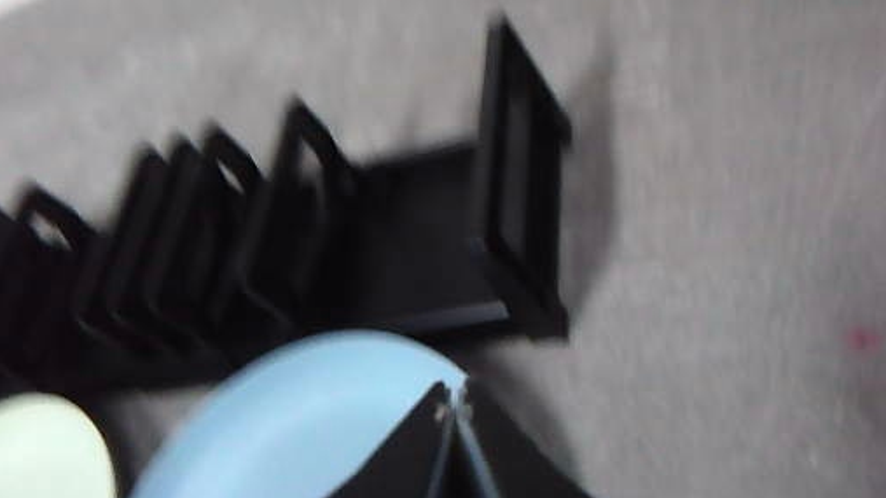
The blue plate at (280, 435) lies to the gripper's left.
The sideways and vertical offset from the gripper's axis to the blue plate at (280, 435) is 3.0in to the left and 5.1in down.
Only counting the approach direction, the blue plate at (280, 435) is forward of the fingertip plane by 7.1in.
